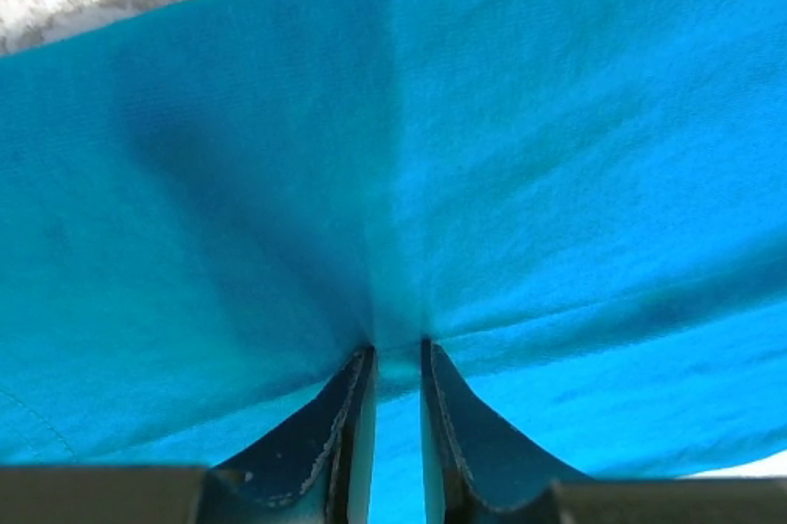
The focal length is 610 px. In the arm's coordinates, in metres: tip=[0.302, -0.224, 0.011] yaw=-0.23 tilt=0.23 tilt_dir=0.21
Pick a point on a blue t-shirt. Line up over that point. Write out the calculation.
Blue t-shirt: at (594, 139)
Spot straight below the gripper: (394, 356)
Gap right in the picture: about 0.036 m
Gap up in the picture: about 0.060 m
Picture right, in the arm's axes = (cos(yaw), sin(yaw)) = (cos(-0.23), sin(-0.23)) = (0.974, -0.228)
Picture up, in the arm's axes = (-sin(yaw), cos(yaw)) = (0.228, 0.974)
Move = gap right * picture right + gap up * picture up = 0.036 * (0.974, -0.228) + 0.060 * (0.228, 0.974) = (0.049, 0.050) m
Target = tip + move = (0.302, -0.224) + (0.049, 0.050) = (0.351, -0.174) m
Distance to move = sqrt(0.049^2 + 0.050^2) = 0.070 m
Lined up before moving (within 0.02 m)? 0.070 >= 0.02, so no
